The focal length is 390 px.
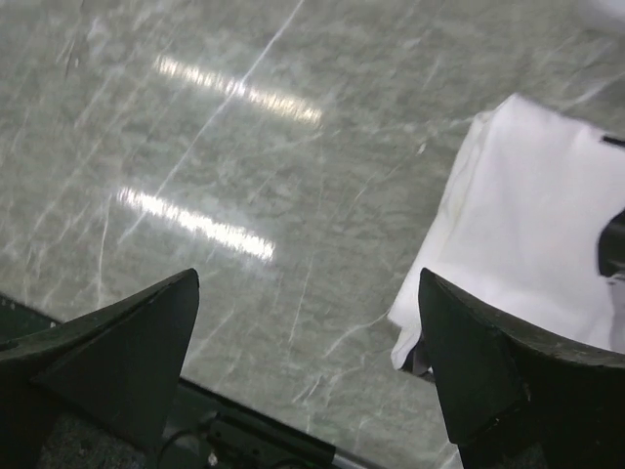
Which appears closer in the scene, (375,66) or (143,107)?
(375,66)

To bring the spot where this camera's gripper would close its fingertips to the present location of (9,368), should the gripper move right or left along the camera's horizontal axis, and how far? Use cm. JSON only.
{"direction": "left", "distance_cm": 4.5}

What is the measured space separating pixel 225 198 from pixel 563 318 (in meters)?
0.29

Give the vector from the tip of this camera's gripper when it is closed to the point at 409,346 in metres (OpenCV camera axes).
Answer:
(0.075, 0.070, 0.148)

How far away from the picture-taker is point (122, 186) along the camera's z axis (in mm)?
365

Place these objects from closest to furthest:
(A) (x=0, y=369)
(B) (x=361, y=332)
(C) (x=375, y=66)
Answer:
1. (A) (x=0, y=369)
2. (C) (x=375, y=66)
3. (B) (x=361, y=332)

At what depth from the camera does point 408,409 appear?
0.34 metres

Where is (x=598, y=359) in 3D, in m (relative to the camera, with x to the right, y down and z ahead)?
(0.048, 0.022, 0.066)

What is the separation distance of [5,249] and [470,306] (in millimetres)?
474

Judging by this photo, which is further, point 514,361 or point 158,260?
point 158,260

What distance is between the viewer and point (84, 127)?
365mm

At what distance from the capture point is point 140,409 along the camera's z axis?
4.06 inches

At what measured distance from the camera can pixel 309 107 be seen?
1.064 feet

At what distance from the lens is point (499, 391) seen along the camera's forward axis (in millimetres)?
81

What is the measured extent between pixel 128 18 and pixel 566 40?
0.37 meters

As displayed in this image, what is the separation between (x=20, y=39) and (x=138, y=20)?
12.7cm

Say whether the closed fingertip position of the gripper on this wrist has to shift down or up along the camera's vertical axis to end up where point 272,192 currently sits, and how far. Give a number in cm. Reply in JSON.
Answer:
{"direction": "up", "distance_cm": 5.3}

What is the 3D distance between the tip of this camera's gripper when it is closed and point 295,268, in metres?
0.20

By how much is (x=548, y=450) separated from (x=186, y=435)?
1.291 ft

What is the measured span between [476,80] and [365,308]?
20.6 cm

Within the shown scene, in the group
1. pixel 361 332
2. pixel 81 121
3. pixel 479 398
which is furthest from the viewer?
pixel 81 121

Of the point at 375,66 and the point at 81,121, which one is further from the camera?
the point at 81,121

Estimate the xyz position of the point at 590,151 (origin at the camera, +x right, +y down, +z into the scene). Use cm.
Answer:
(18.9, -5.6, 26.5)

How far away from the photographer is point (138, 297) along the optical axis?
113 millimetres

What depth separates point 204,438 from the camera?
37.6 cm

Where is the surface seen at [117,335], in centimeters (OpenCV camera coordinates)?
(-4.9, 2.5, 9.2)

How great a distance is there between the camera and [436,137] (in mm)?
309
